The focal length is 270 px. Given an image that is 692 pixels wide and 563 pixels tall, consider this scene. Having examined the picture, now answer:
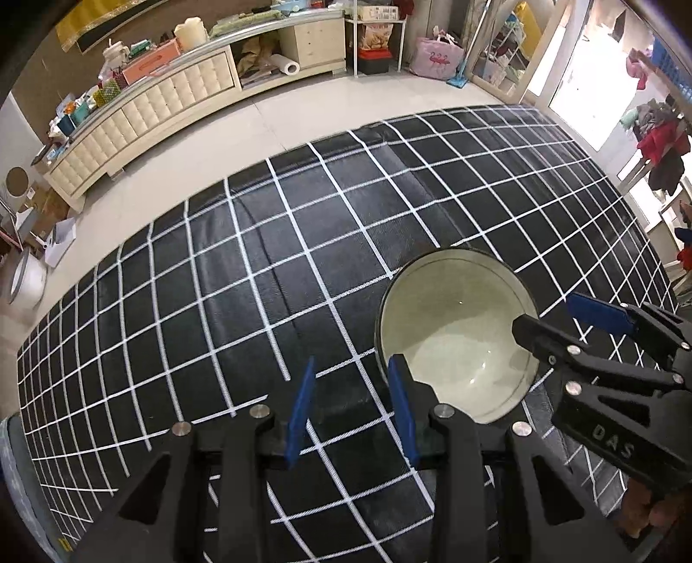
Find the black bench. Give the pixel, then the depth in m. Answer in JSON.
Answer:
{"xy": [268, 269], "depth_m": 0.210}

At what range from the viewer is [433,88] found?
3.590ft

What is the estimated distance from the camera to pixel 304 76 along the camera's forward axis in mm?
1054

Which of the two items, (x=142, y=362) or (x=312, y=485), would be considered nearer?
(x=312, y=485)

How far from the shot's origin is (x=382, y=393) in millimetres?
174

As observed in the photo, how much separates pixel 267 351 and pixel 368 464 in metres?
0.109

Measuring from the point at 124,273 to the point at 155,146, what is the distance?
4.297 feet

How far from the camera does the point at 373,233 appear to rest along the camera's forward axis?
220mm

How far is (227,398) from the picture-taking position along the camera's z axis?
172 millimetres

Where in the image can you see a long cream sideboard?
[142,116]

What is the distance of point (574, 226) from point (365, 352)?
291 millimetres

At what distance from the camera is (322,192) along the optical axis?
0.780 feet

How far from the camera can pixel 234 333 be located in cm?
19.0

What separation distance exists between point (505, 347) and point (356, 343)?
10.5cm

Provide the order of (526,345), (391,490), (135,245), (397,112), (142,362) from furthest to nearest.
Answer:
(397,112), (135,245), (142,362), (391,490), (526,345)

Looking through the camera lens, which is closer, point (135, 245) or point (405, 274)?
point (405, 274)

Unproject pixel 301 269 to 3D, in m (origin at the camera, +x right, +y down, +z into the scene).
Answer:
(-0.039, -0.016, 0.209)

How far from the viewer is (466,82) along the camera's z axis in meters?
1.152

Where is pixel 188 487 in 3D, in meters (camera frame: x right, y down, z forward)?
(-0.041, 0.050, 0.043)
